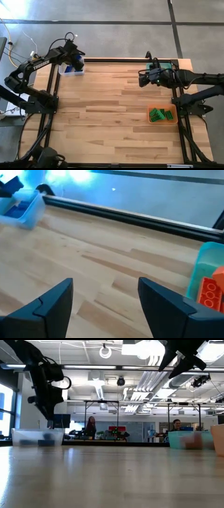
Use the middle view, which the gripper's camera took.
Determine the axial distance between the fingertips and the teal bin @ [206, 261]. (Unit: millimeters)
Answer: 215
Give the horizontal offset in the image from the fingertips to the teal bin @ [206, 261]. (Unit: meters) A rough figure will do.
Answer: 0.23 right
